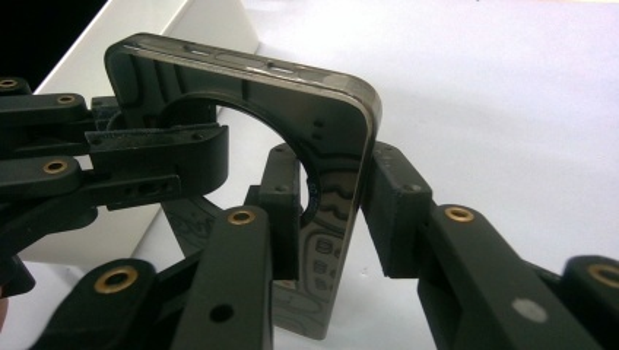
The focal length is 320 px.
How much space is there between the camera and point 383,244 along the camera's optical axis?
0.276 feet

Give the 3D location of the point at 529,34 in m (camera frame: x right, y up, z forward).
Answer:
(0.169, 0.108, 0.242)

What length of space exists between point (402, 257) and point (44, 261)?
24.7cm

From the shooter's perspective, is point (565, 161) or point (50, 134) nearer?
point (50, 134)

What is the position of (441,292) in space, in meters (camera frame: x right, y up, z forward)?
(0.028, -0.025, 0.067)

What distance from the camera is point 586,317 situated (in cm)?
5.4

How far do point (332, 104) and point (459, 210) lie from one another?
0.040 m

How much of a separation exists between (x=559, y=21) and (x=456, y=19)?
0.073 metres

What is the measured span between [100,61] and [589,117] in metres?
0.381

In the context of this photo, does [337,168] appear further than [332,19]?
No

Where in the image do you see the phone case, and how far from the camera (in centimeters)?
(321, 137), 8.6 centimeters

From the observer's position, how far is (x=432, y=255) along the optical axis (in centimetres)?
7.1

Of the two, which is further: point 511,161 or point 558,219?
point 511,161

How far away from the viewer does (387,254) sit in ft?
0.268

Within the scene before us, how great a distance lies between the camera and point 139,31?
306 millimetres

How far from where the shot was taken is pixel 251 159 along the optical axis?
27.8 centimetres

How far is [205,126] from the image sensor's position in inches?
3.62

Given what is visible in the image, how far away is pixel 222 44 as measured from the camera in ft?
0.930
